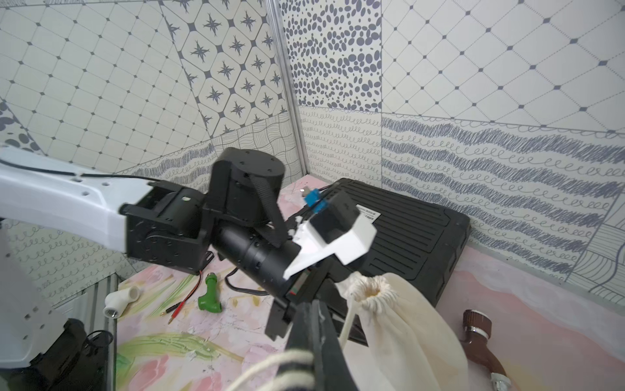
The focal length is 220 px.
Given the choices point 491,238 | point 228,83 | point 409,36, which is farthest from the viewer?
point 228,83

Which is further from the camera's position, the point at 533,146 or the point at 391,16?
the point at 391,16

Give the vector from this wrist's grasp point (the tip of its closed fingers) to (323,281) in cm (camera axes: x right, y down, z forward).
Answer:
(1.3, 3.2, 12.0)

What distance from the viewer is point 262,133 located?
0.834m

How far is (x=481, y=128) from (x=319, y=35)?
0.484 metres

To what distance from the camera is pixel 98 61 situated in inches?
20.14

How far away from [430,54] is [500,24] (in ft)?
0.363

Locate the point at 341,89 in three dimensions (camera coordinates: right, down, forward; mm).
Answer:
(96, -282, 656)

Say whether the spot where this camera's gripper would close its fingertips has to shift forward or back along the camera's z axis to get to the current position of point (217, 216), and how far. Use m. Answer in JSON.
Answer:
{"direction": "forward", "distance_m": 0.132}

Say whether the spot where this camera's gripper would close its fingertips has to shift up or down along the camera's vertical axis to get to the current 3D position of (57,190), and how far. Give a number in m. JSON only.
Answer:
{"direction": "up", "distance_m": 0.051}

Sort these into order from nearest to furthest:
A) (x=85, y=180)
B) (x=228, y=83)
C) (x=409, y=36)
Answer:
(x=85, y=180) < (x=409, y=36) < (x=228, y=83)

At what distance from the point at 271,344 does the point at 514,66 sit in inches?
24.37

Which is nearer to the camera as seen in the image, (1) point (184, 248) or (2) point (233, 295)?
(1) point (184, 248)

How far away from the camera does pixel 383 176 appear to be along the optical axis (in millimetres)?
669

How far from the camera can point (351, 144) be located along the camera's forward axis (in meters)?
0.718

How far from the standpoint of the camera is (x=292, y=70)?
798mm

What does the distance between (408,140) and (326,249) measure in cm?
47.3

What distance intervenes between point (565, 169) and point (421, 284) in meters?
0.296

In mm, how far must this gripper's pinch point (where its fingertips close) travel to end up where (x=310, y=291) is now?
114

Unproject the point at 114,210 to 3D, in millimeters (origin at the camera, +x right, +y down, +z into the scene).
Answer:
(-186, 18, 209)

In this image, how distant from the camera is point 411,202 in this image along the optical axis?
55.6 cm

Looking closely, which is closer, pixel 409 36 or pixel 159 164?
pixel 409 36

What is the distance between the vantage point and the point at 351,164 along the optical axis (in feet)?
2.497

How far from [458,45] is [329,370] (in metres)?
0.524

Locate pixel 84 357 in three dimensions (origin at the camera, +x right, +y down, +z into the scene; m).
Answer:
(-0.416, 0.287, 0.403)

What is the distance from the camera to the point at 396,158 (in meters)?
0.606

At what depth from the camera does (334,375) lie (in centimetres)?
5.9
